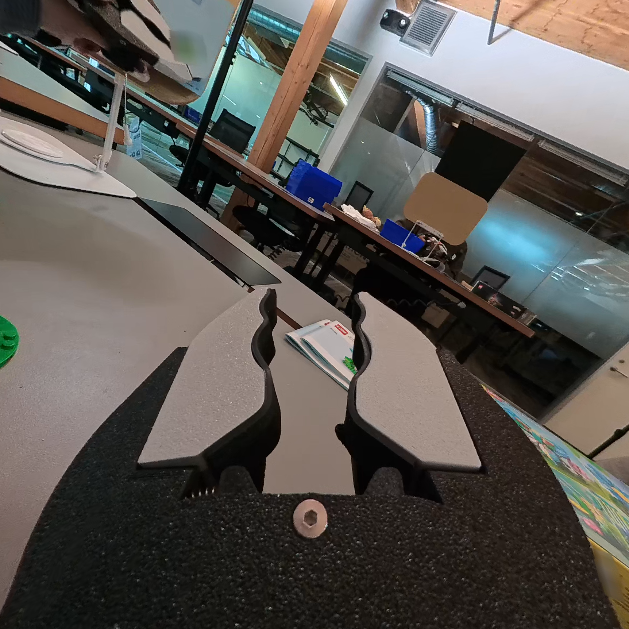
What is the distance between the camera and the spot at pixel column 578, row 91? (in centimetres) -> Looks like 277.8 centimetres.
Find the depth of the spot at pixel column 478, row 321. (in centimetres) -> Maybe 143.8 centimetres.
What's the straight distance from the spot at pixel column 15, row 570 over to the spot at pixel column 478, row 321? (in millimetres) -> Straight line: 1615 millimetres.
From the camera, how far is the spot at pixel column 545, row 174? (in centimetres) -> Around 304.2 centimetres.
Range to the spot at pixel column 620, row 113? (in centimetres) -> Roughly 268.8 centimetres.
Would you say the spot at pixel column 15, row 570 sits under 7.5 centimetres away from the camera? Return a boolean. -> False
